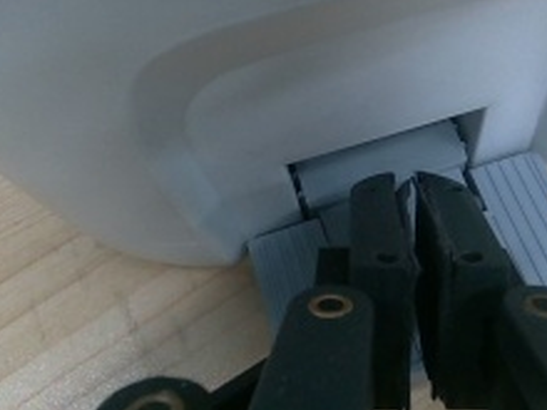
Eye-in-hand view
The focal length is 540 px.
Please verify whether the lens is less than 0.04 m from the surface at (x=242, y=130). Write 1 for yes and 0 for no.
0
Find the distance between the grey pedal at (x=530, y=224) and the surface at (x=409, y=170). Give it in meters. Number only.
0.024
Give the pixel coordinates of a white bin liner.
Not in view
